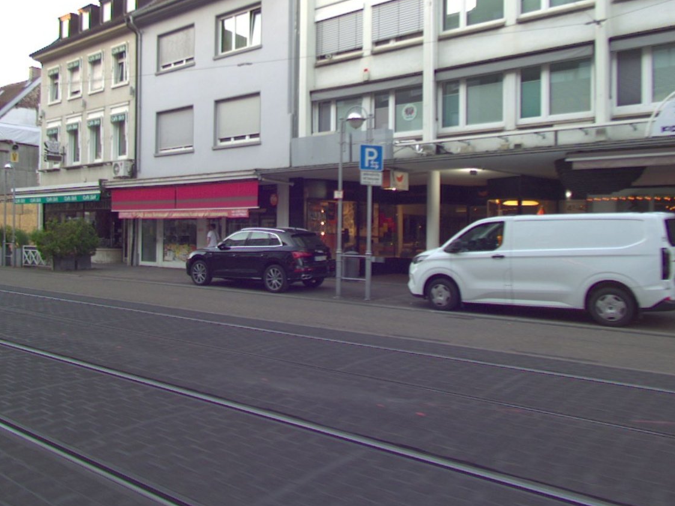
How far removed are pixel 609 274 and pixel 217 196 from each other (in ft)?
42.3

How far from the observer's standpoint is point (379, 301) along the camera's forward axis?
47.1ft

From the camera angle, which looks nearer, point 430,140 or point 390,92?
point 430,140

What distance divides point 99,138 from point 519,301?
74.3 ft

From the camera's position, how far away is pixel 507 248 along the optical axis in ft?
39.4

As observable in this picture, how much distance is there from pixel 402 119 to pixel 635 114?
20.5 feet

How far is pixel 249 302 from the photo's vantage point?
13.4 m

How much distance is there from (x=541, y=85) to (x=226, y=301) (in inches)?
388

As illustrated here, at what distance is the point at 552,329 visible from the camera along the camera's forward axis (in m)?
10.7

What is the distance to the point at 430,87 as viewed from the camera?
57.1ft

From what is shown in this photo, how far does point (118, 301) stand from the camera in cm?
1189

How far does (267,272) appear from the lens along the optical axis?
15.6 meters

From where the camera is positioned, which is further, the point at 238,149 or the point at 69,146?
the point at 69,146

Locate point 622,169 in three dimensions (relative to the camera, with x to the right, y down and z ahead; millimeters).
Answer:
(6363, -1860, 14315)

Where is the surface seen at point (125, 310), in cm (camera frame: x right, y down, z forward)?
(-384, 103, 1055)

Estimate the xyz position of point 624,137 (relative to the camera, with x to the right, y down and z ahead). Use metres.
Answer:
(6.75, -2.70, 15.02)

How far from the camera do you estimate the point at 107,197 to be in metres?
24.2

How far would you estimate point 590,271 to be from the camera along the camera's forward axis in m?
11.2

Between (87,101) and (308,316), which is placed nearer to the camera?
(308,316)

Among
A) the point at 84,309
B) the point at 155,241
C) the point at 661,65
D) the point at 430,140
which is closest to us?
the point at 84,309

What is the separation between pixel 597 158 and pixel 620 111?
7.60 feet

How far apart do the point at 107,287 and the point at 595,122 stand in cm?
1343

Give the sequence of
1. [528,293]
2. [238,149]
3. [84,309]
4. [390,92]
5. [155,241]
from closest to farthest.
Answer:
[84,309]
[528,293]
[390,92]
[238,149]
[155,241]
